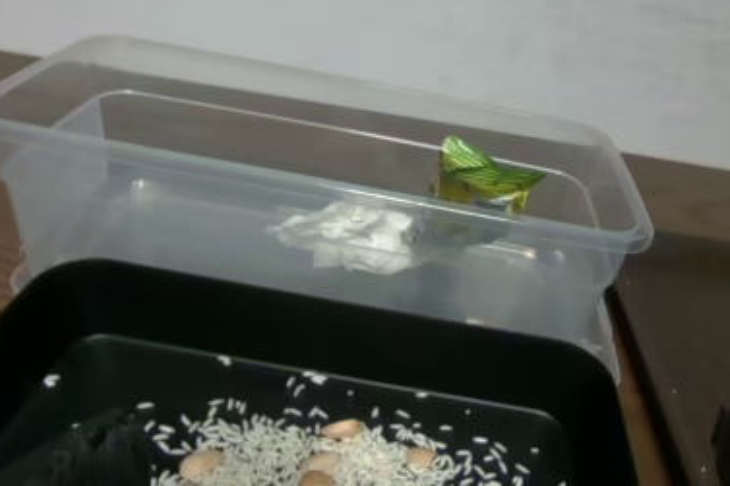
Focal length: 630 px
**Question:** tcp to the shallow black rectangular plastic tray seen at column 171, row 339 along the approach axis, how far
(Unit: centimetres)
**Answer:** 18.3 centimetres

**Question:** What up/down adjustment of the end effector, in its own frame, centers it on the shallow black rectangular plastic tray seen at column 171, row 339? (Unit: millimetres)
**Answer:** down by 121 millimetres

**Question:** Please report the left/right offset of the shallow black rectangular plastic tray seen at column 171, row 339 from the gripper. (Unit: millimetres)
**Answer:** left by 127 millimetres

